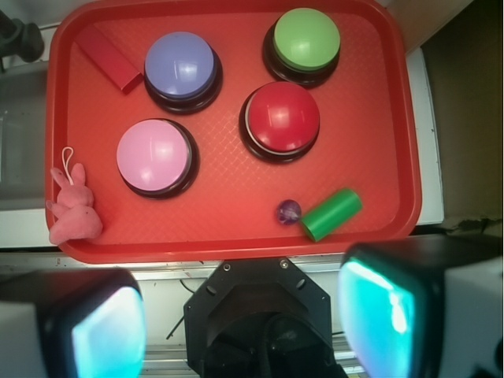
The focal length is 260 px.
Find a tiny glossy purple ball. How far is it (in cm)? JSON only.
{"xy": [288, 211], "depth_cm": 26.2}
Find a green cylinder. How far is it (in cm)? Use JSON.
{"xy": [332, 213], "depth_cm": 26.1}
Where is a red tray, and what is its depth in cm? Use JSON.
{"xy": [236, 250], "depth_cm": 27.0}
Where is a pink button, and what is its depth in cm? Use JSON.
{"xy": [154, 154], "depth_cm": 25.1}
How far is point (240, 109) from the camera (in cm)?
27.6
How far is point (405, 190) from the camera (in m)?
0.285
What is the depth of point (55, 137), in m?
0.274
